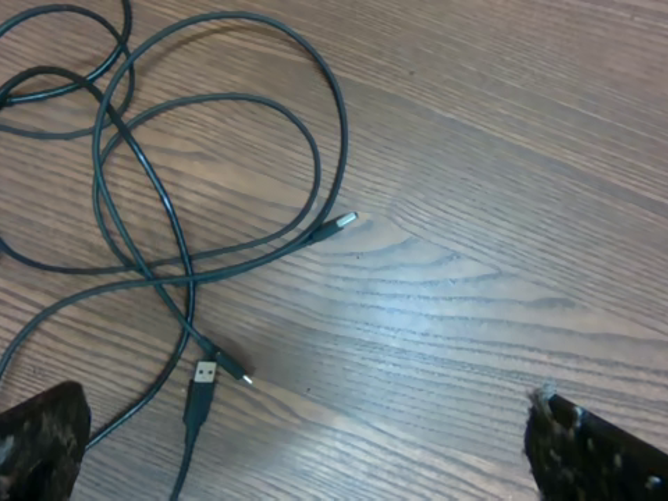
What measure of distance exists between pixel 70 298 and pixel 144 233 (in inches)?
2.35

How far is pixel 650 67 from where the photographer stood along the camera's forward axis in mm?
349

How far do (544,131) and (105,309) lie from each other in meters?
0.323

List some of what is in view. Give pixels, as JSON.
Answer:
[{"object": "cables", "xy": [167, 279]}]

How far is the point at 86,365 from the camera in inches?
10.58

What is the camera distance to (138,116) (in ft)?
0.965

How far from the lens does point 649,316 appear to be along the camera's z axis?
0.319 m

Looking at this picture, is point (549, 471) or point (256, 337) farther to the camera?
point (256, 337)

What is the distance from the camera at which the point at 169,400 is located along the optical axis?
271 millimetres

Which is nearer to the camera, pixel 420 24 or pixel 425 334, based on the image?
pixel 425 334

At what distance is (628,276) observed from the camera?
0.321 metres

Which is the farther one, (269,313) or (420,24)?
(420,24)

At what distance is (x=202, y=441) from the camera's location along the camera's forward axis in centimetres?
27.1

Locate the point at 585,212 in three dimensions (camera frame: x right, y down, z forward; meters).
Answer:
(0.176, -0.027, 0.325)

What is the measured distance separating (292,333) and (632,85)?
1.018 ft

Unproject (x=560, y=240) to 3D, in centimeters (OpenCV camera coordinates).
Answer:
(15.6, -0.7, 31.9)

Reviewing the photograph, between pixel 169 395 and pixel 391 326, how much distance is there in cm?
14.6

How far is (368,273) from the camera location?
0.981ft
